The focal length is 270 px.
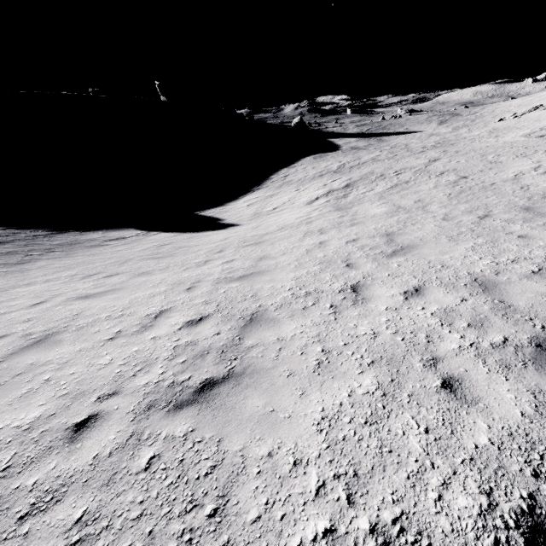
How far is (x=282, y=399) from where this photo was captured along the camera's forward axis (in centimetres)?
318

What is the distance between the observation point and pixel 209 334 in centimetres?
473

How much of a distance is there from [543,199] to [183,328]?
1161 cm

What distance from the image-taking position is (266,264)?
826 cm

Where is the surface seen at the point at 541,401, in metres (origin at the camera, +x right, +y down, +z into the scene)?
(2.56, 1.23, 2.61)

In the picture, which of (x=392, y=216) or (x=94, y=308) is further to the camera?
(x=392, y=216)

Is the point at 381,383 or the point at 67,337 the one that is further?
the point at 67,337

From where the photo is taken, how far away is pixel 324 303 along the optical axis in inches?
206

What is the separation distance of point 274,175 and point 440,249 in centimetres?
3069

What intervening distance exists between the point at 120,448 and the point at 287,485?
1.76m

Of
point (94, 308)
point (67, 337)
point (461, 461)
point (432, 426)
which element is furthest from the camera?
point (94, 308)

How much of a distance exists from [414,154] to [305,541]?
31.1 metres

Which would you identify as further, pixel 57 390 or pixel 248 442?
pixel 57 390

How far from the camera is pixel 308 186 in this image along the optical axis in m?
25.6

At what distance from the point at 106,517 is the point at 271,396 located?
1.77m

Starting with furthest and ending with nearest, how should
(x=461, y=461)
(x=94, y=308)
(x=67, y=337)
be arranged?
(x=94, y=308)
(x=67, y=337)
(x=461, y=461)

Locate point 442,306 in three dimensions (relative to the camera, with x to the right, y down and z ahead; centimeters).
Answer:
(272, 54, 439)

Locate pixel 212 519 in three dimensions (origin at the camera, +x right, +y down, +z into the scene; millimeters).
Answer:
(-476, 1919, 2129)

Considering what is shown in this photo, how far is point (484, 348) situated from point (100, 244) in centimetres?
1879

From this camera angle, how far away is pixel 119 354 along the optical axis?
14.7 ft

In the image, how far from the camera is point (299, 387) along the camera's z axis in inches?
130

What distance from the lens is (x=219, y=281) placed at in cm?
732

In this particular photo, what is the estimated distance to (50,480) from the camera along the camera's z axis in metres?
2.56
